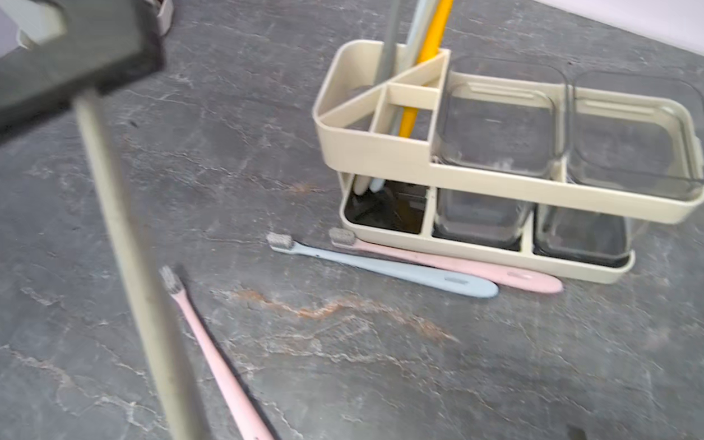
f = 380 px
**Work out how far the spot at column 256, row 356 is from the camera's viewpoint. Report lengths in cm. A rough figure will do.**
28

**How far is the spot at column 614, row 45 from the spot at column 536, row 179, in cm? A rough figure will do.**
32

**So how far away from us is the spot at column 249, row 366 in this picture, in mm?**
274

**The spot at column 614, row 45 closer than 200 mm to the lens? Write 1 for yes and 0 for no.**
0

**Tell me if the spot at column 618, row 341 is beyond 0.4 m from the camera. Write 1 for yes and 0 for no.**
0

